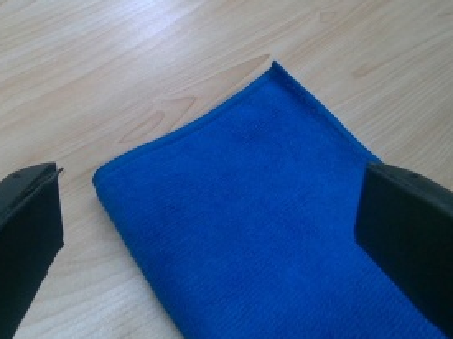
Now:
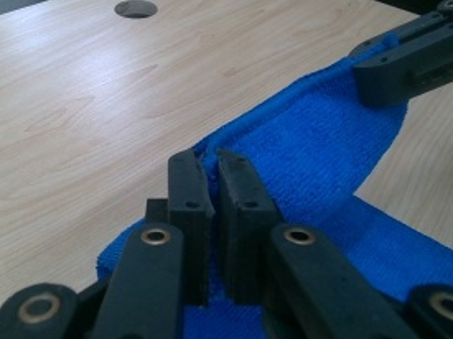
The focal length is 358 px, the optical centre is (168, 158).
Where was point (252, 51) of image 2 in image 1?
[387, 40]
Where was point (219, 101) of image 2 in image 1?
[350, 114]
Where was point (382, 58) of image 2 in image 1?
moved
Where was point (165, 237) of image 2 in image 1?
on the gripper
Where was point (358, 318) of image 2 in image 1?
on the gripper
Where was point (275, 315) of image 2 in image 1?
on the gripper
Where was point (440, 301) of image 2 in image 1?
on the gripper
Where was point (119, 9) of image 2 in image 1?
out of view
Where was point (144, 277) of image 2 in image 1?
on the gripper
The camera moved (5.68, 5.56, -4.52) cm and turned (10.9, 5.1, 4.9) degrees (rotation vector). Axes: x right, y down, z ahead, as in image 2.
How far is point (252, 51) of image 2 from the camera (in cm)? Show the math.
In image 1: (387, 40)
Lens distortion: small
Corrected for the turn = (387, 40) rotated by (-10.9, -5.1, -4.9) degrees = (330, 100)
Shift in x = 330 - 252 = 78 px
Pixels from centre = 330 - 168 = 162 px
Depth = (focal length × move right - pixels from centre × move ahead) / shift = (358 × 5.68 - 162 × (-4.52)) / 78 = (2033.44 - (-732.24)) / 78 = 2765.68 / 78 = 35.5 cm
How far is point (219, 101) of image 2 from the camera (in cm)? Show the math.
In image 1: (350, 114)
Lens distortion: small
Corrected for the turn = (350, 114) rotated by (-10.9, -5.1, -4.9) degrees = (309, 169)
Shift in x = 309 - 219 = 90 px
Pixels from centre = 309 - 168 = 141 px
Depth = (focal length × move right - pixels from centre × move ahead) / shift = (358 × 5.68 - 141 × (-4.52)) / 90 = (2033.44 - (-637.32)) / 90 = 2670.76 / 90 = 29.7 cm
